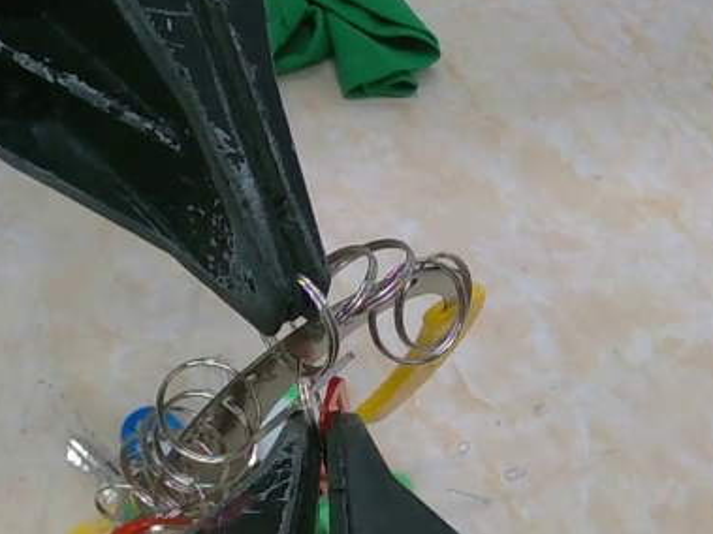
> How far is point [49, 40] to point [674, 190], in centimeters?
Just about 41.8 centimeters.
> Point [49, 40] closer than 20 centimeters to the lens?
yes
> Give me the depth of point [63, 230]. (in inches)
About 12.9 inches.
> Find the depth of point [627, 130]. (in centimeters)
I'd estimate 49.5 centimeters.
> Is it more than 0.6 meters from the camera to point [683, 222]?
no
